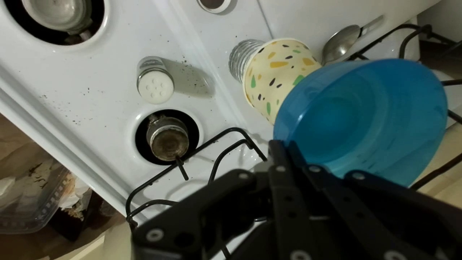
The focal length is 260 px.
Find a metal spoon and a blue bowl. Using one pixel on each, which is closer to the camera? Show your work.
Metal spoon: at (340, 42), depth ≈ 39.1 cm
Blue bowl: at (363, 112), depth ≈ 20.0 cm
Compare the depths: 20.0 < 39.1
Closer to the camera: blue bowl
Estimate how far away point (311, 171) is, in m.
0.125
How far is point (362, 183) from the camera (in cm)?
11.5
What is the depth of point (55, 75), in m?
0.340
